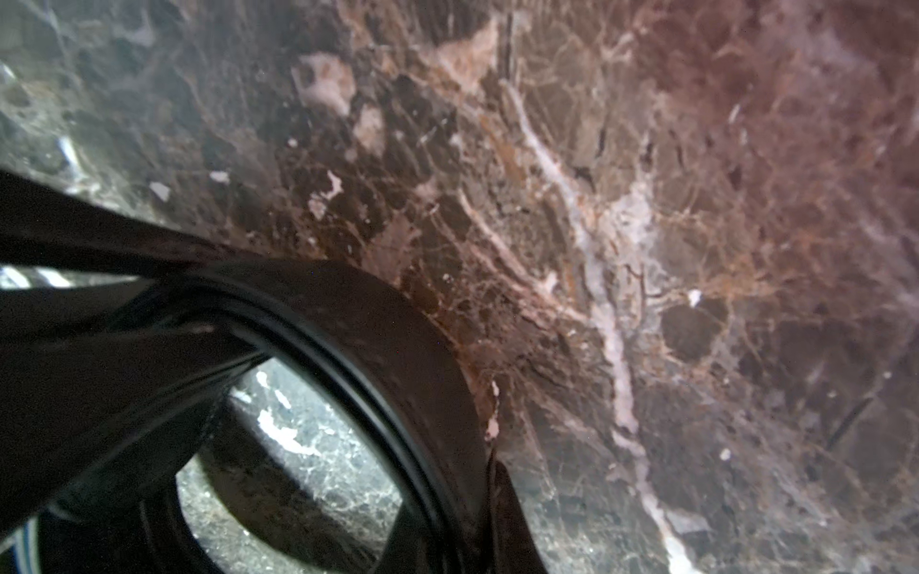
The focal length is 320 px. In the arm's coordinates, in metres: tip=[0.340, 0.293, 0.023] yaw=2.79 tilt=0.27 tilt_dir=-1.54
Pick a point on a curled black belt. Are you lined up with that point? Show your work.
Curled black belt: at (106, 403)
Spot straight below the gripper: (460, 452)
Gap right in the picture ≈ -0.055 m
Gap up in the picture ≈ 0.042 m
Picture right, in the arm's axes = (cos(yaw), sin(yaw)) = (cos(2.79), sin(2.79)) = (-0.939, 0.344)
Picture up, in the arm's axes = (-sin(yaw), cos(yaw)) = (-0.344, -0.939)
Move = gap right × picture right + gap up × picture up = -0.055 × (-0.939, 0.344) + 0.042 × (-0.344, -0.939) = (0.037, -0.058) m
New position = tip + move = (0.340, 0.293) + (0.037, -0.058) = (0.377, 0.235) m
Length of the move = √(0.037² + (-0.058)²) = 0.069 m
Lined up (within 0.02 m)? 0.069 ≥ 0.02, so no
